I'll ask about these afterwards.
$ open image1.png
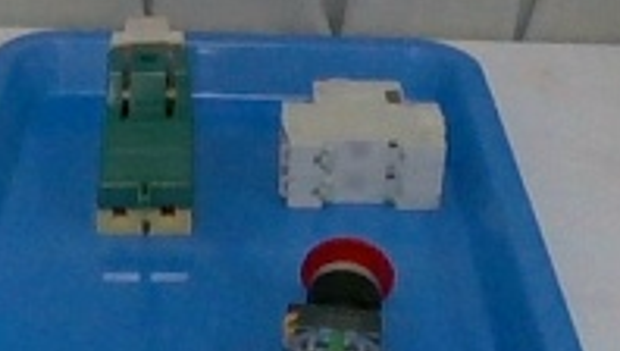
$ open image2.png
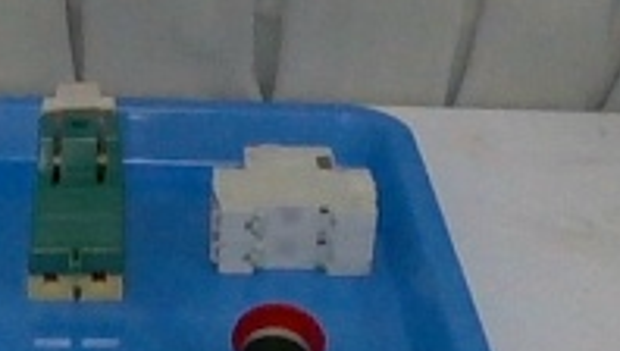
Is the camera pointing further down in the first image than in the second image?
yes
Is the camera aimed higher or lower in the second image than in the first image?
higher
